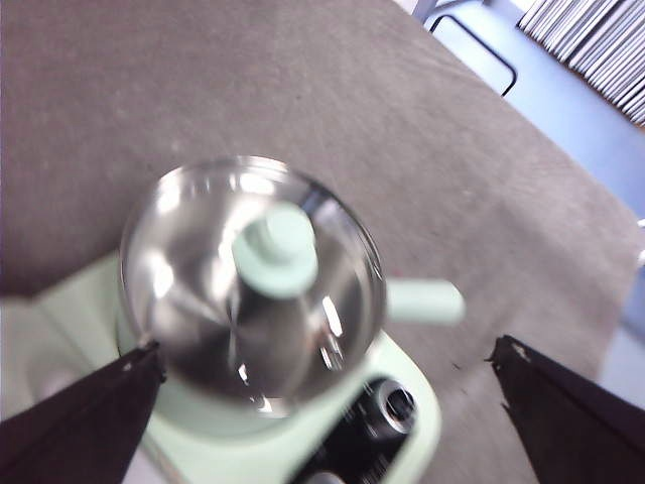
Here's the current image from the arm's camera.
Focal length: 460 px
- Robot gripper question: is the mint knob at column 275, row 251 more than 30 cm from the fingertips in a straight line? Return a boolean.
- False
- To withdraw sideways from the lid at column 252, row 283, should the gripper move to the left or to the right?
- Right
